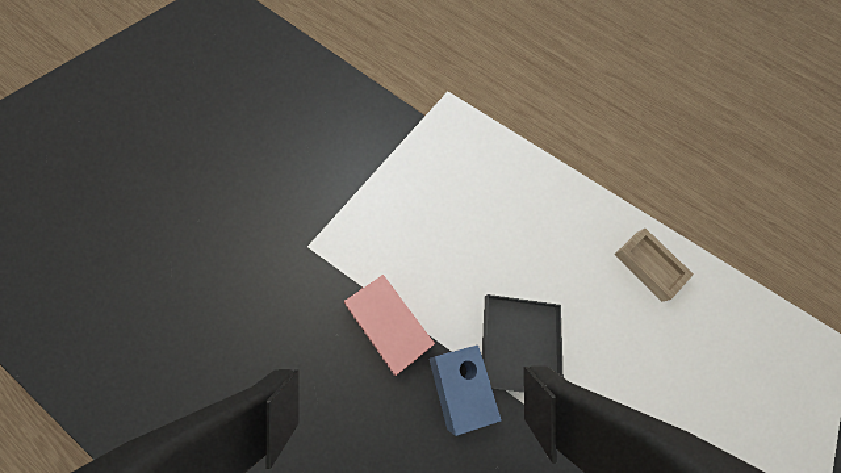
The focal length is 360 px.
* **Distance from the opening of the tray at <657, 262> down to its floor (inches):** 0.3
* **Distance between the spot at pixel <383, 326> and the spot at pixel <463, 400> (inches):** 4.1
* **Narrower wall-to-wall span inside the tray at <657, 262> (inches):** 1.4
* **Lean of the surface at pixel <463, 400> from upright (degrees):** 90
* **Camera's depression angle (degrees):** 68
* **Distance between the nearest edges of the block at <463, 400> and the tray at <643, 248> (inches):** 8.9
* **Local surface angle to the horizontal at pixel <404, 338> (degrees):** 0
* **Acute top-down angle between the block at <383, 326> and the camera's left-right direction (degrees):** 52
